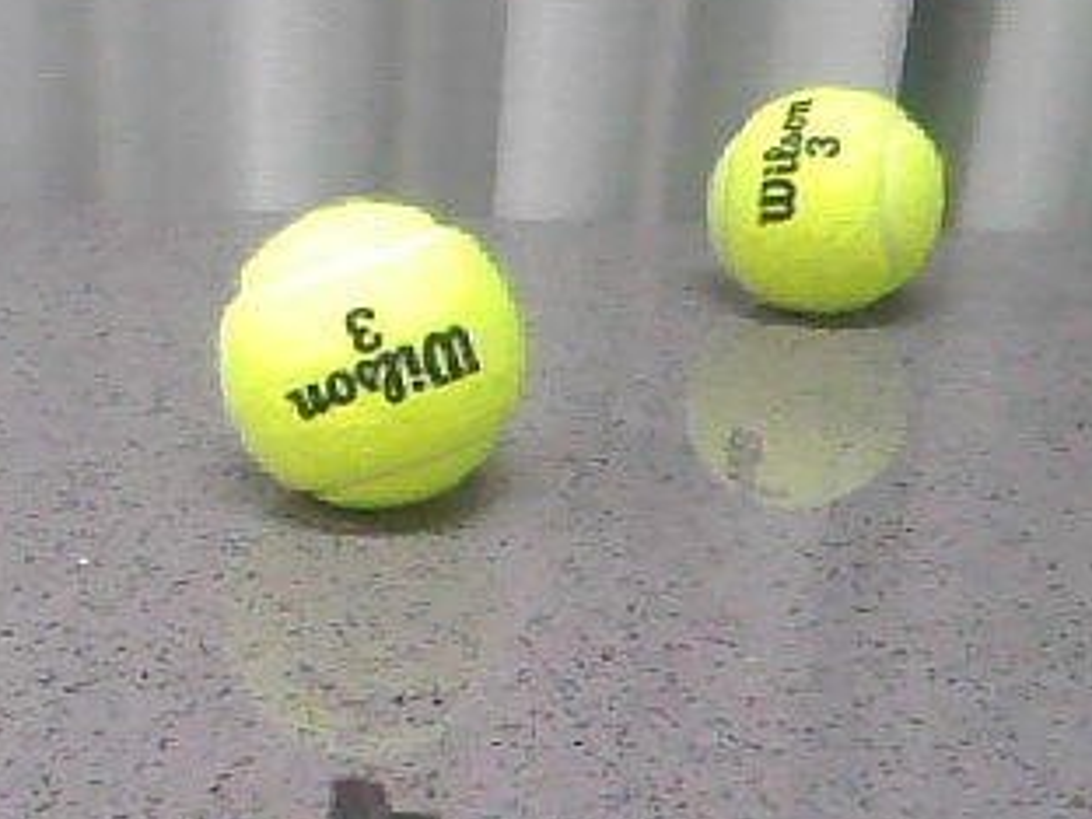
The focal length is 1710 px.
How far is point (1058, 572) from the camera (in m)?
0.367
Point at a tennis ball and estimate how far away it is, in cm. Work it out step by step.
Pixel: (369, 337)
Edges: (302, 493), (438, 220)
Span in pixels = √((438 - 302)² + (493 - 220)²) = 305 px
Real span ≈ 6.6 cm
Distance from the camera = focal length × real span / span in pixels = 1710 × 6.6 / 305 = 37.0 cm
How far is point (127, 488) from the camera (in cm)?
40.6
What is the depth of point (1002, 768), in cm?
29.5
